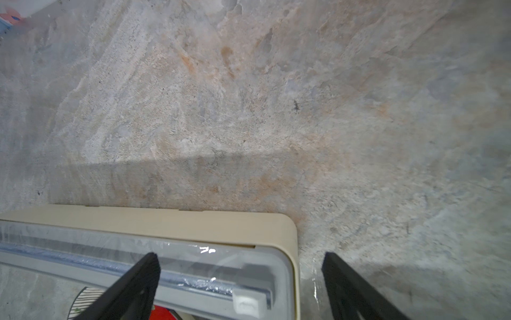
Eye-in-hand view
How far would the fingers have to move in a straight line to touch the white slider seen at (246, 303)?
26 mm.

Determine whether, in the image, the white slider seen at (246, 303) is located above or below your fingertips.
Below.

